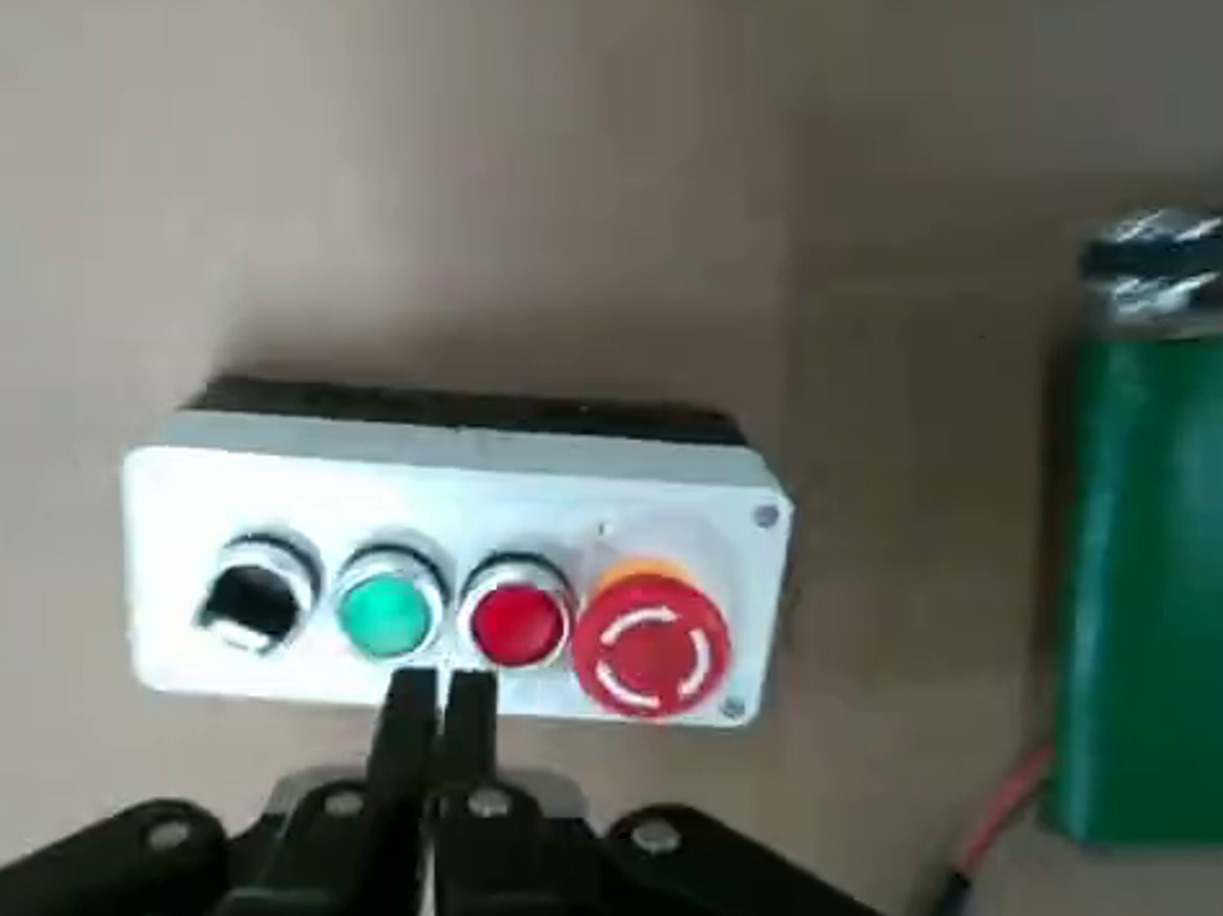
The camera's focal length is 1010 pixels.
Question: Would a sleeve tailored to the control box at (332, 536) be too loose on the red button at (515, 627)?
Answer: yes

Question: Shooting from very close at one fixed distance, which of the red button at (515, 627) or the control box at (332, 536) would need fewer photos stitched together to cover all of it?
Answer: the red button

